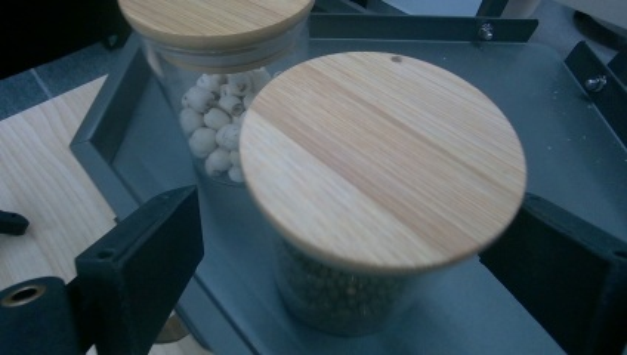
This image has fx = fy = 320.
> State whether the round lid at [194, 25] lies to the right or left of the jar lid at [383, 166] as seen in the image.
Left.
> Is the jar lid at [383, 166] too wide to fit between gripper fingers opened all the way to 3 cm? Answer yes or no.
Yes.
> Looking from the round lid at [194, 25] in the image, is the jar lid at [383, 166] up or down?
Down.
